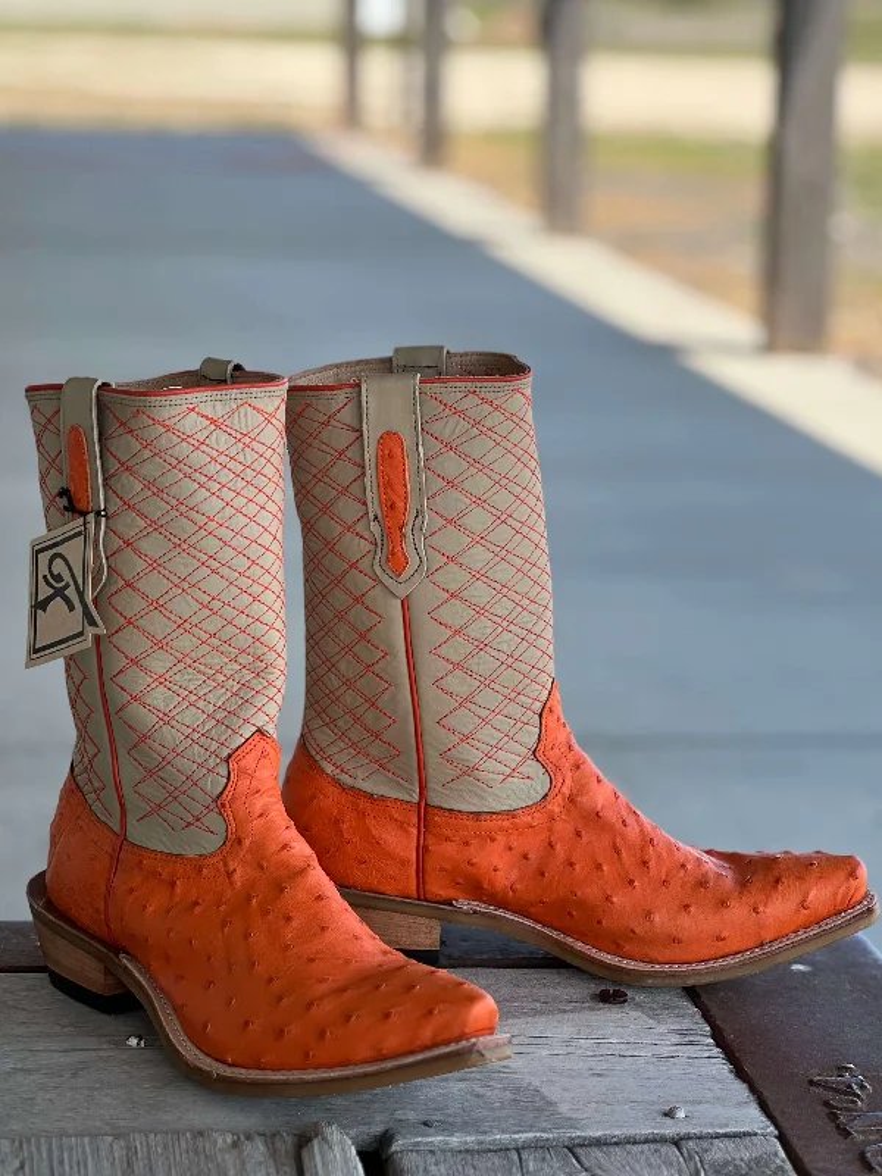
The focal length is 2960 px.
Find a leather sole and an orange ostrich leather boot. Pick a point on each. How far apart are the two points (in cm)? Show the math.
Leather sole: pixel (125, 975), depth ≈ 143.5 cm
Orange ostrich leather boot: pixel (205, 760), depth ≈ 142.2 cm
Offset across the image ≈ 11.2 cm
Depth offset = 143.5 - 142.2 = 1.3 cm
Distance = √(offset across the image² + depth offset²) = √(11.2² + 1.3²) = 11.3 cm
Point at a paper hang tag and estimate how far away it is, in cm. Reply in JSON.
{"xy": [62, 593], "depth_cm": 140.4}
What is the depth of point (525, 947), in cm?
154.3
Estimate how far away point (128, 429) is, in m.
1.38
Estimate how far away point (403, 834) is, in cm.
149.6
